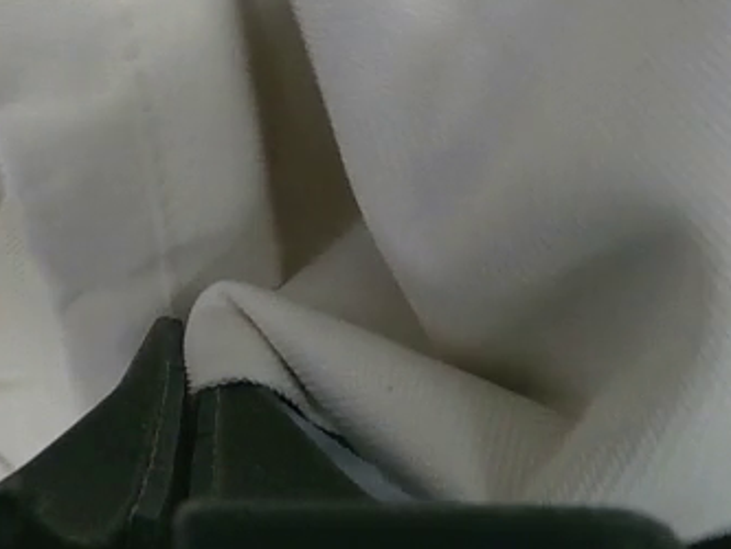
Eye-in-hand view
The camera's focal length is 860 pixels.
Distance of point (x=91, y=510) from the lens?
1: 3.7 cm
2: 2.0 cm
3: 6.9 cm
4: 12.8 cm
Answer: 3
What is the true 3D distance from point (x=488, y=528) to point (x=95, y=427)?
1: 4.2 cm
2: 17.4 cm
3: 6.8 cm
4: 10.8 cm
Answer: 3
Need depth of point (x=95, y=427) from the camera.
1: 9.2 cm
2: 5.1 cm
Answer: 1
Would you say point (x=108, y=482) lies more than 10 cm from where the camera is?
1: No
2: Yes
Answer: 1
